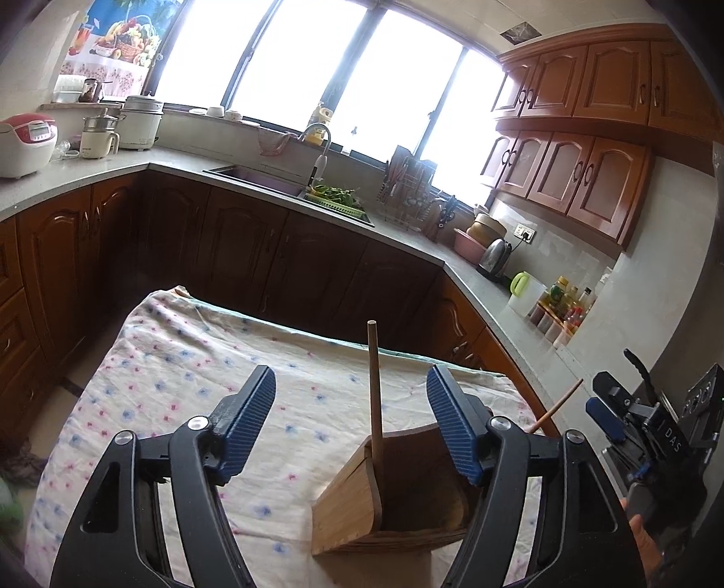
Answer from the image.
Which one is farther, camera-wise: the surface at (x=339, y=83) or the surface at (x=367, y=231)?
Probably the surface at (x=339, y=83).
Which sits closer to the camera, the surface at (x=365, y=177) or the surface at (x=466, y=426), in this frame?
The surface at (x=466, y=426) sits closer.
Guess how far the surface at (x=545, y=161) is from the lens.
The camera is 992 mm from the surface at (x=545, y=161).
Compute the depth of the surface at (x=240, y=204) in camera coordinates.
It's 1055 mm away.
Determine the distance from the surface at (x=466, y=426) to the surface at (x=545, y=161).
roughly 1481 mm
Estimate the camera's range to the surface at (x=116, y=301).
Approximately 1040 mm.
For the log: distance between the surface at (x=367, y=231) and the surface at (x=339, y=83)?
About 1134 mm, straight-line.
